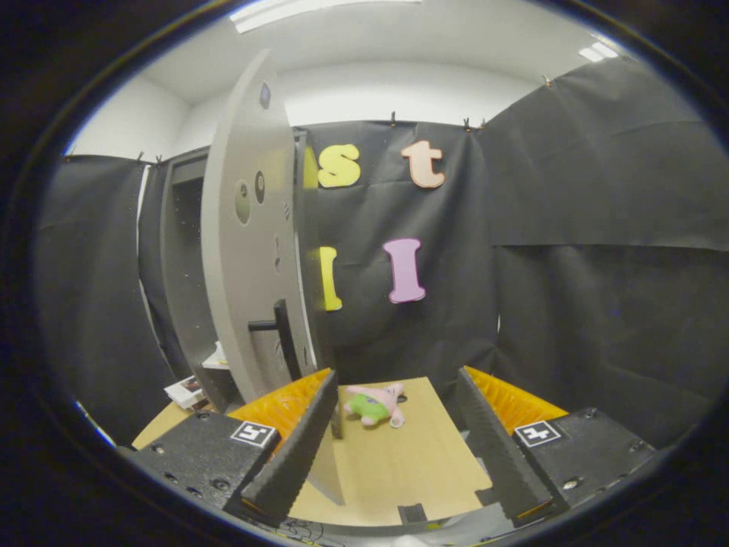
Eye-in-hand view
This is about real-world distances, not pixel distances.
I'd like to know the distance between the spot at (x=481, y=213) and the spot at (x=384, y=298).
Approximately 62.2 cm

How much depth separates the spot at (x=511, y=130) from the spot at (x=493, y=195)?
Approximately 22.9 cm

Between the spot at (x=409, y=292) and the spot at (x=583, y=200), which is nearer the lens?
The spot at (x=583, y=200)

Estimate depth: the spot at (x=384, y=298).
Approximately 104.7 cm

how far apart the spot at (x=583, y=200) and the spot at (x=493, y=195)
Approximately 47.9 cm

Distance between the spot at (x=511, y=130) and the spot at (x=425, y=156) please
Approximately 42.8 cm

